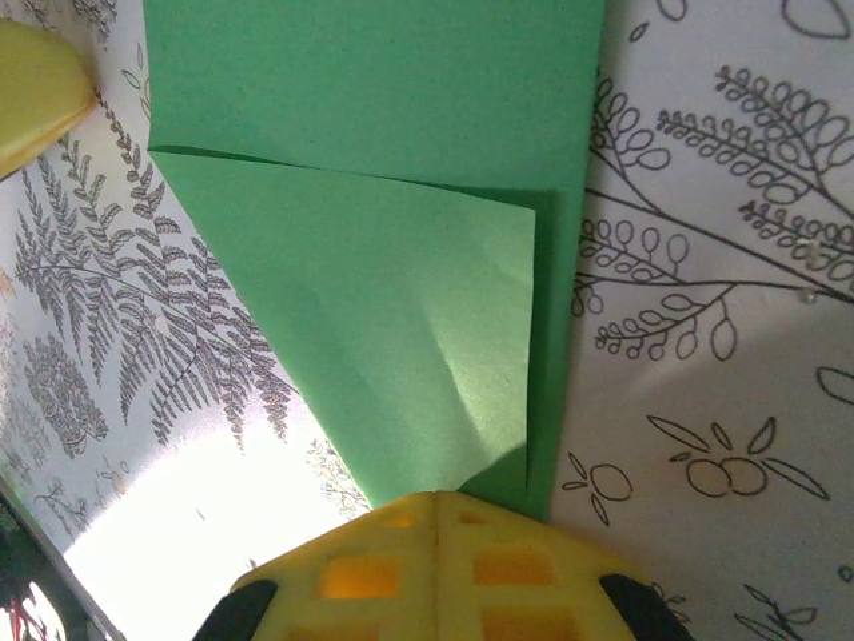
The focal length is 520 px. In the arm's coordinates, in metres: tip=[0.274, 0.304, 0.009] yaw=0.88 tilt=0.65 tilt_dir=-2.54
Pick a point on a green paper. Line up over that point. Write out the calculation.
Green paper: at (463, 96)
Spot straight below the gripper: (441, 515)
Error right in the image ≈ 0.006 m
Error up in the image ≈ 0.070 m
Image right, in the arm's axes = (cos(yaw), sin(yaw)) = (cos(0.88), sin(0.88)) = (0.637, 0.771)
Image up, in the arm's axes = (-sin(yaw), cos(yaw)) = (-0.771, 0.637)
Move = error right * image right + error up * image up = 0.006 * (0.637, 0.771) + 0.070 * (-0.771, 0.637) = (-0.050, 0.049) m
Target = tip + move = (0.274, 0.304) + (-0.050, 0.049) = (0.224, 0.353) m
Length of the move = sqrt((-0.050)^2 + 0.049^2) = 0.070 m
Lined up before the move (within 0.02 m)? 0.070 >= 0.02, so no
